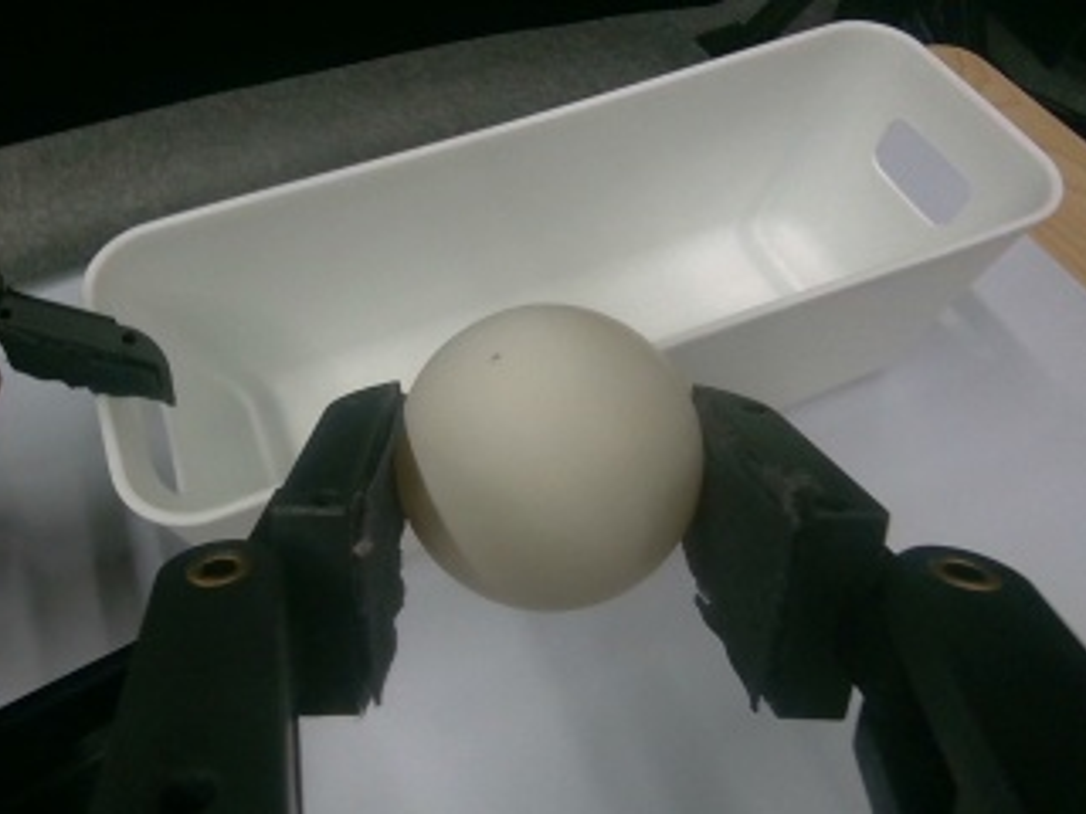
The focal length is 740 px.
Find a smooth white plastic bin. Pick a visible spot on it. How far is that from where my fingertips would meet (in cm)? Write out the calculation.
Where the fingertips would meet: at (529, 449), depth ~ 11.2 cm
Smooth white plastic bin: at (775, 198), depth ~ 31.2 cm
Ahead = object depth - fingertip depth = 31.2 - 11.2 = 20.0 cm
Right of the fingertips ~ 12.1 cm
Down from the fingertips ~ -9.5 cm
Straight-line distance = sqrt(ahead**2 + right**2 + down**2) = sqrt(20.0**2 + 12.1**2 + (-9.5)**2) = 25.2 cm
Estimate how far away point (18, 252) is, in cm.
113.7
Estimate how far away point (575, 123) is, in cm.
23.9
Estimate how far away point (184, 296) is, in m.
0.237
